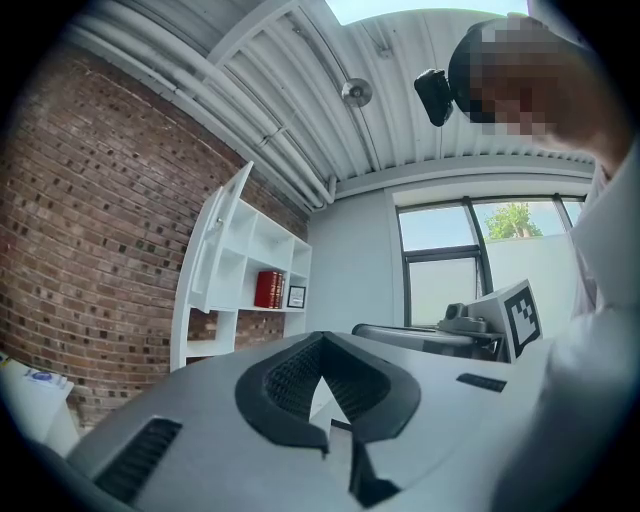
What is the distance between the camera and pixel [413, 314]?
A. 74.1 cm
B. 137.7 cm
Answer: B
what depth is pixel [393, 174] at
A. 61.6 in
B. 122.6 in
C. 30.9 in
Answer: A
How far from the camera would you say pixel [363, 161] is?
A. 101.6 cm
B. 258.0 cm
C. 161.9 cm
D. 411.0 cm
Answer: C
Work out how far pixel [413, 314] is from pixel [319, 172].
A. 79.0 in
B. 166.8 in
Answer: A
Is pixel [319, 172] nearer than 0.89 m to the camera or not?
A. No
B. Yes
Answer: A
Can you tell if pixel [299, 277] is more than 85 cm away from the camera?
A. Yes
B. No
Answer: A
